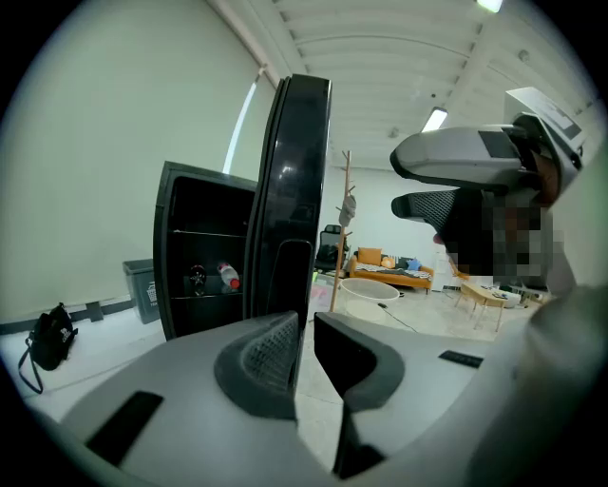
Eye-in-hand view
Find the distance between the spot at pixel (289, 107) and the camera.
Answer:
99 mm
Kindly provide the distance between the spot at pixel (303, 198) and the spot at pixel (262, 170).
Answer:
39 mm
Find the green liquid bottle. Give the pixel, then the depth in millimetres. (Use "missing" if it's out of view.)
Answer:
missing
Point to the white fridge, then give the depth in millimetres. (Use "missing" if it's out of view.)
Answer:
missing
Give the pixel coordinates of the fridge. (Use "missing" if it's out of view.)
Answer:
(195, 246)
